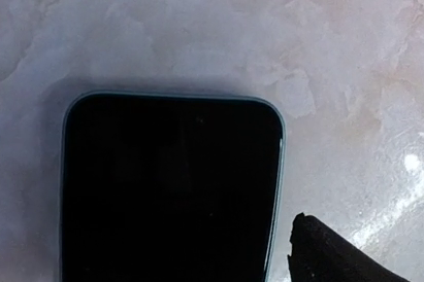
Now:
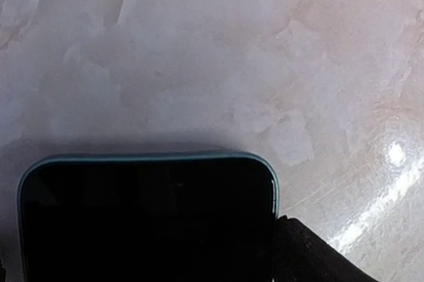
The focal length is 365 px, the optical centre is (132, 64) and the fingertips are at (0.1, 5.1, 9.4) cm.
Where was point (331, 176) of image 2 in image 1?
[331, 131]
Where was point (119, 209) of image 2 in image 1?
[147, 138]
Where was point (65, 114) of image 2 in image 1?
[105, 59]
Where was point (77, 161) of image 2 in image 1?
[117, 94]
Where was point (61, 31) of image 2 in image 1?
out of view
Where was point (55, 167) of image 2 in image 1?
[96, 98]
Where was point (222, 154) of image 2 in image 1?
[239, 97]
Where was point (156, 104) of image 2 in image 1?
[181, 54]
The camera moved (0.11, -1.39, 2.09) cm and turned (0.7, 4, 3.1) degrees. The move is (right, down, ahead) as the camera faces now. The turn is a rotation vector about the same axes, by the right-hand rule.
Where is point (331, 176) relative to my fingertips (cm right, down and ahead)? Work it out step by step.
Same point in image 1: (331, 131)
Lens distortion: too large to triangulate
Depth: about 10.3 cm
Right of the camera: about 6.5 cm
Down from the camera: about 3.7 cm
From the fingertips = (right, down, depth) - fingertips = (6.5, 3.7, 10.3) - (0.1, 5.1, 9.4) = (6.4, -1.4, 0.9) cm
Would closing now pinch that exact spot? no
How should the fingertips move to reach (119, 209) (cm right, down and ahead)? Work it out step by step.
Same point in image 1: (147, 138)
Lens distortion: too large to triangulate
Depth: about 9.0 cm
Right of the camera: about -0.3 cm
Down from the camera: about 3.8 cm
From the fingertips = (right, down, depth) - fingertips = (-0.3, 3.8, 9.0) - (0.1, 5.1, 9.4) = (-0.4, -1.3, -0.4) cm
Would closing now pinch that exact spot? maybe
